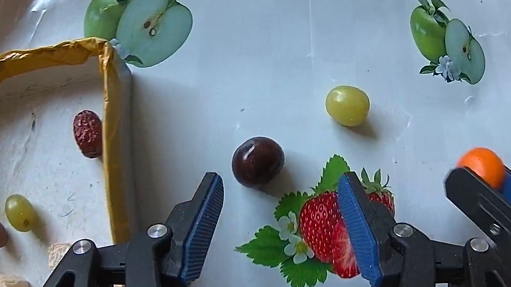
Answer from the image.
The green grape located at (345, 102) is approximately 26 mm in width.
